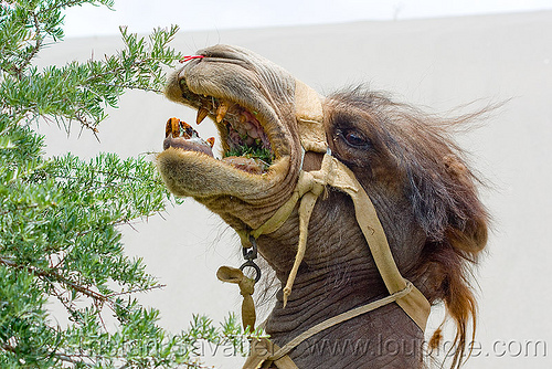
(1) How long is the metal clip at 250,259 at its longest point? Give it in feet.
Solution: 0.2
